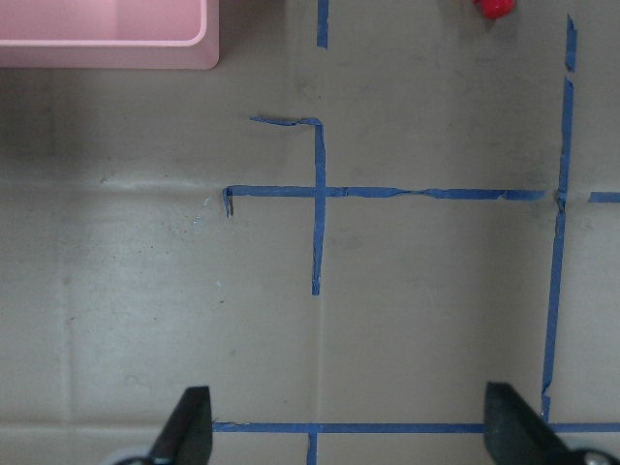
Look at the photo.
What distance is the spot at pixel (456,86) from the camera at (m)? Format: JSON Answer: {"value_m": 0.43}
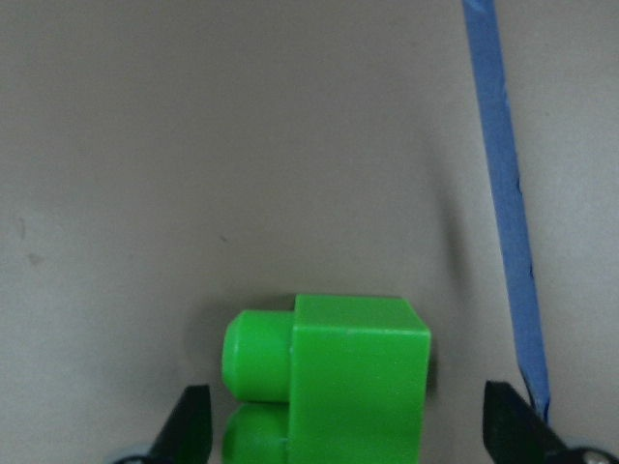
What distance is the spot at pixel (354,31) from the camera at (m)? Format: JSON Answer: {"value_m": 0.14}
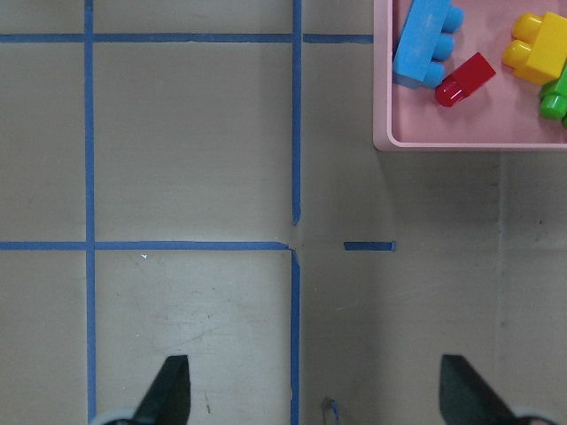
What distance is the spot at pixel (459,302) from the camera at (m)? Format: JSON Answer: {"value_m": 0.49}
